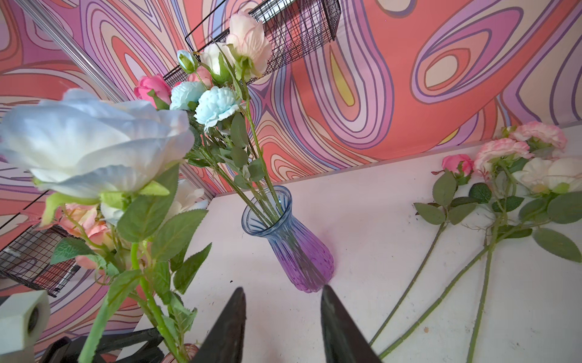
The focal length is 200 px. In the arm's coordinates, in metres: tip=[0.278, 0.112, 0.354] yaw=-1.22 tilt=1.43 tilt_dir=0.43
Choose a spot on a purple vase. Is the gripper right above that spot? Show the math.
Purple vase: pixel (306, 260)
Going straight down, the gripper lands: below the image
Gap right in the image: about -0.069 m
Gap up in the image: about 0.184 m
Image right, in the arm's axes = (cos(yaw), sin(yaw)) = (cos(-1.22), sin(-1.22)) = (0.344, -0.939)
Image up, in the arm's axes = (-sin(yaw), cos(yaw)) = (0.939, 0.344)
Move = gap right * image right + gap up * image up = -0.069 * (0.344, -0.939) + 0.184 * (0.939, 0.344) = (0.149, 0.128) m
Goal = tip + move = (0.278, 0.112) + (0.149, 0.128) = (0.427, 0.240) m
Length of the move = sqrt(0.149^2 + 0.128^2) = 0.196 m
Lined up (within 0.02 m)? 0.196 >= 0.02, so no
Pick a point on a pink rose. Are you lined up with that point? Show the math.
Pink rose: pixel (154, 82)
Going straight down, the gripper lands: below the image
Gap right in the image: about -0.156 m
Gap up in the image: about 0.297 m
Image right, in the arm's axes = (cos(yaw), sin(yaw)) = (cos(-1.22), sin(-1.22)) = (0.344, -0.939)
Image up, in the arm's axes = (-sin(yaw), cos(yaw)) = (0.939, 0.344)
Move = gap right * image right + gap up * image up = -0.156 * (0.344, -0.939) + 0.297 * (0.939, 0.344) = (0.225, 0.249) m
Goal = tip + move = (0.278, 0.112) + (0.225, 0.249) = (0.503, 0.361) m
Length of the move = sqrt(0.225^2 + 0.249^2) = 0.336 m
Lined up (within 0.02 m)? 0.336 >= 0.02, so no
